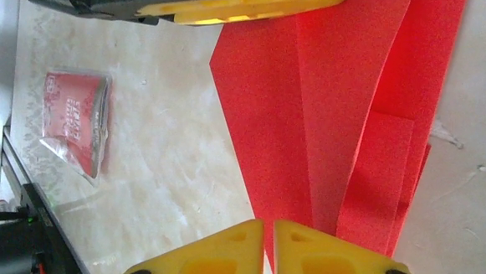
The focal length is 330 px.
How far do the fingertips need to slide left or right to match up with the red paper at (366, 216)? [mm] Answer in a sentence.

The left/right gap between the gripper fingers and the red paper at (366, 216) measures 31 millimeters to the right.

Forward distance along the gripper's pointing direction, fingertips to the red paper at (366, 216)? [mm] Answer in a sentence.

The approach depth from the fingertips to the red paper at (366, 216) is about 11 millimeters.

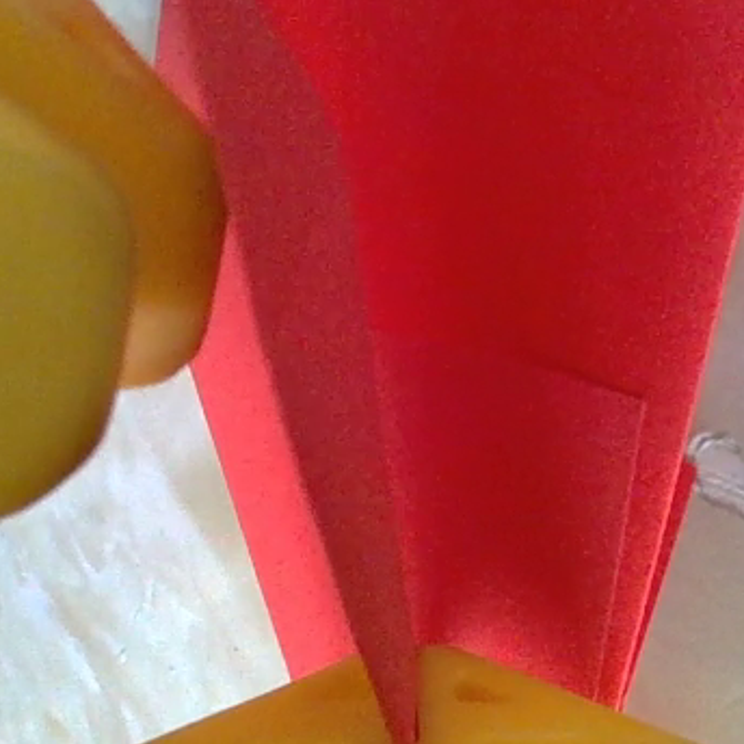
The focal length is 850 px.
How far do the fingertips need to slide left or right to match up with the red paper at (533, 29)? [mm] Answer in a sentence.

The left/right gap between the gripper fingers and the red paper at (533, 29) measures 12 millimeters to the right.

Forward distance along the gripper's pointing direction, fingertips to the red paper at (533, 29)? [mm] Answer in a sentence.

The approach depth from the fingertips to the red paper at (533, 29) is about 23 millimeters.

